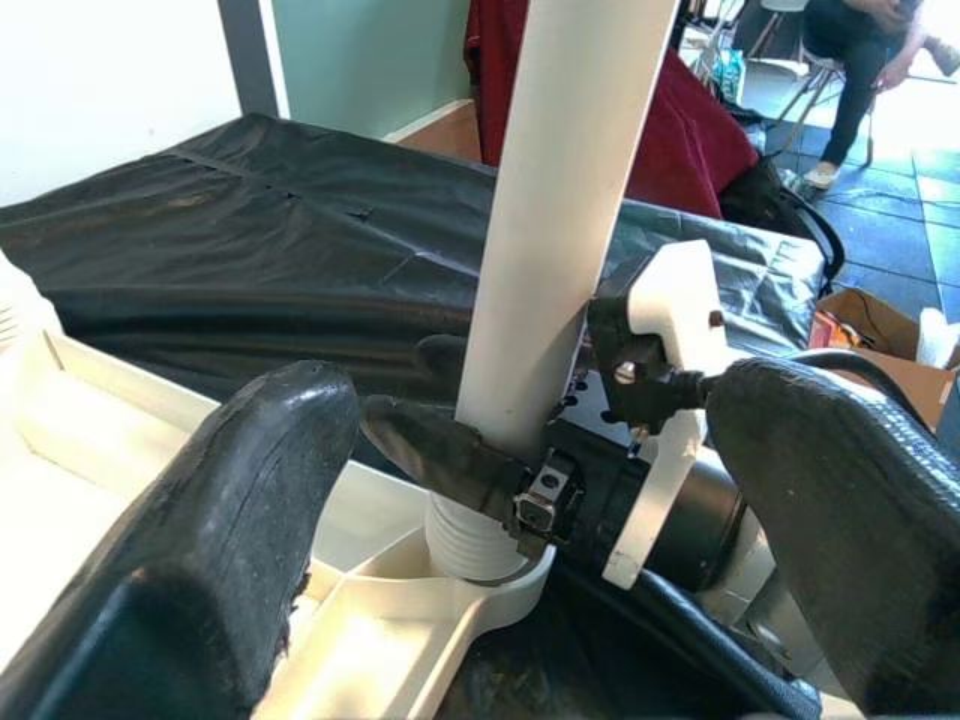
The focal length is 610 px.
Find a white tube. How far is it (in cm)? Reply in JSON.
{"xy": [591, 56], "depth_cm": 15.9}
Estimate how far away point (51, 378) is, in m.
0.352
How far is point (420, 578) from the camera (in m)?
0.275
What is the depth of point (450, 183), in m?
0.683
